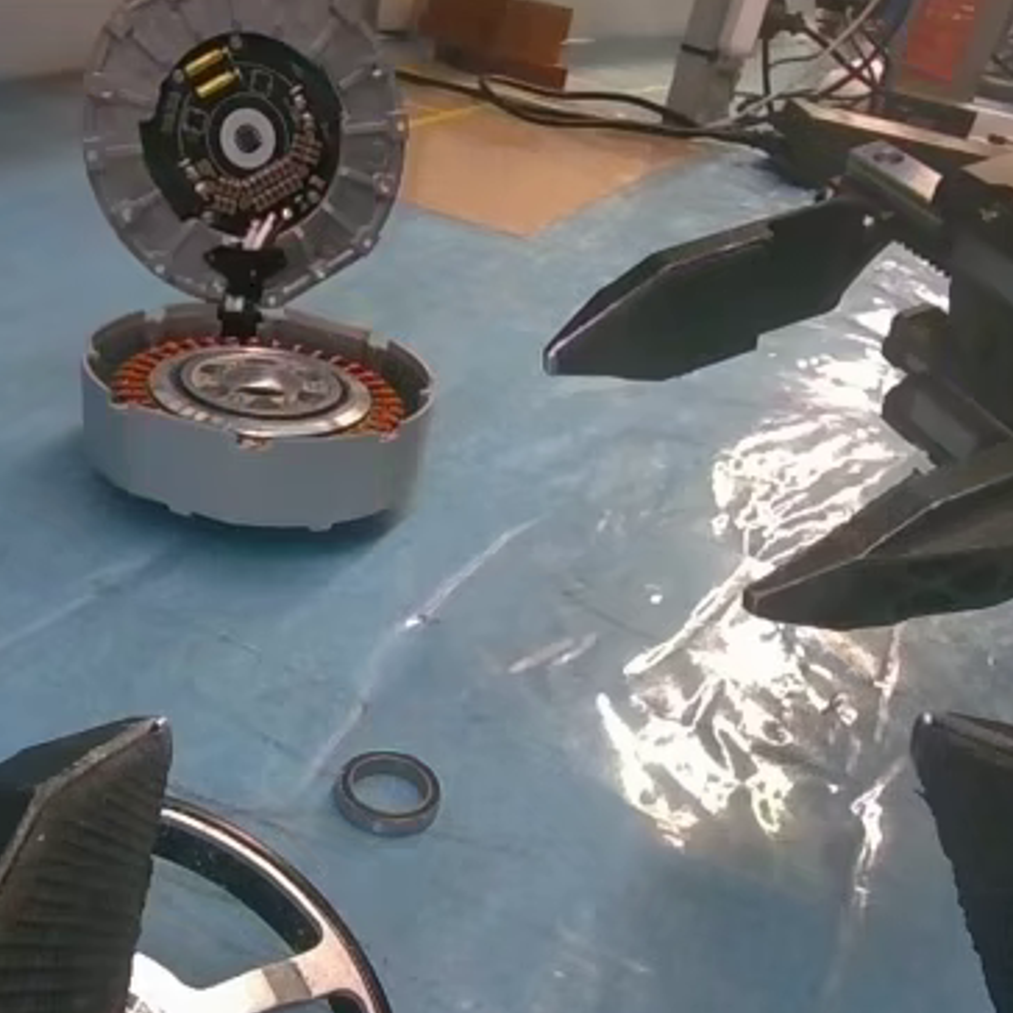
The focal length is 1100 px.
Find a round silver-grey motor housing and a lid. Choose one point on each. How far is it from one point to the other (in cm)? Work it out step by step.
Round silver-grey motor housing: at (265, 468), depth ≈ 26.5 cm
Lid: at (240, 115), depth ≈ 29.5 cm
Offset across the image ≈ 10.3 cm
Depth offset = 29.5 - 26.5 = 3.0 cm
Total distance = √(offset across the image² + depth offset²) = √(10.3² + 3.0²) = 10.7 cm
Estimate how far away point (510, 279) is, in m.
0.502
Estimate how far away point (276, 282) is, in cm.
31.2
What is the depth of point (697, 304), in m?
0.222
